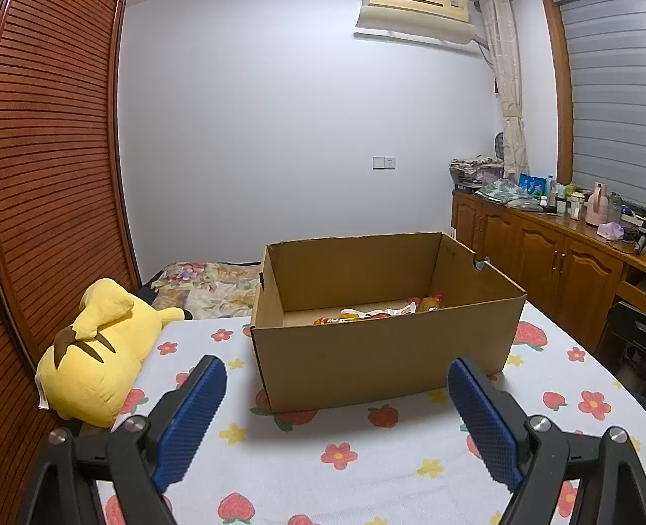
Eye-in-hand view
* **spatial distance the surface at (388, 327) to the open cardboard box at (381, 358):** 4 cm
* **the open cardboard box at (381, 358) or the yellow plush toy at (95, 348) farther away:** the yellow plush toy
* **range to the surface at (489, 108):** 203 cm
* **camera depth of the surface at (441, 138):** 210 cm
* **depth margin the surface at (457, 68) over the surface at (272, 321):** 151 cm
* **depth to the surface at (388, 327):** 28 cm
